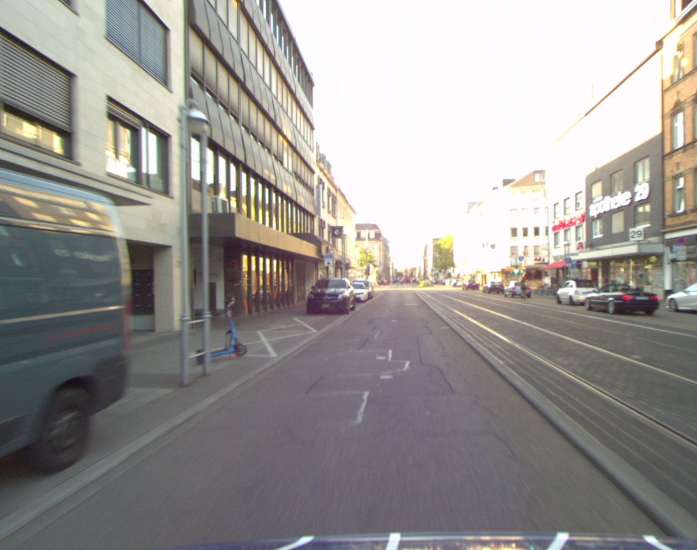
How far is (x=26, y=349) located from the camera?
3.94 meters

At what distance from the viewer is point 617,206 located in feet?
116

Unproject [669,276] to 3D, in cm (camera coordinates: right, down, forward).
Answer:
(1987, 11, 2858)

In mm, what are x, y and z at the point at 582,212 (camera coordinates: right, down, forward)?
(21499, -5586, 43084)

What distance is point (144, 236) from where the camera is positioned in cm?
1373

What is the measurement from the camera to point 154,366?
404 inches

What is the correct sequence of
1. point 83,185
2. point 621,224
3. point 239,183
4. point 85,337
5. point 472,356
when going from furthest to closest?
point 621,224, point 239,183, point 472,356, point 83,185, point 85,337

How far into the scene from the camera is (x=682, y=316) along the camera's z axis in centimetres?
1935

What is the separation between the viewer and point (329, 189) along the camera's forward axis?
46.2 m

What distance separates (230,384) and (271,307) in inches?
721

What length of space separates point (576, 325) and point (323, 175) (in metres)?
31.2

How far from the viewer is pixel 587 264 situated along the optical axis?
41847mm

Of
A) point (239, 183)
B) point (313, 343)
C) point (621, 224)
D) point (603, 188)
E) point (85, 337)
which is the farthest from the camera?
point (603, 188)

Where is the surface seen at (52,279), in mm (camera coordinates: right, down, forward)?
(-2361, 44, 4297)

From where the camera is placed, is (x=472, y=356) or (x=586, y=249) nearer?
(x=472, y=356)

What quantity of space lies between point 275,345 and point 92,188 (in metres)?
6.14

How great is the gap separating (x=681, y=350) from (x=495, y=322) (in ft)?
23.6

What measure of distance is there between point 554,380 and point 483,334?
624cm

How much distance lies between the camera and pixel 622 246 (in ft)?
103

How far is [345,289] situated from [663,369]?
678 inches

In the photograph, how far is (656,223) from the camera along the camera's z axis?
30.0 meters

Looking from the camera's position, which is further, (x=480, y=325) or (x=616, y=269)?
(x=616, y=269)

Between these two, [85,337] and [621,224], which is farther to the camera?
[621,224]
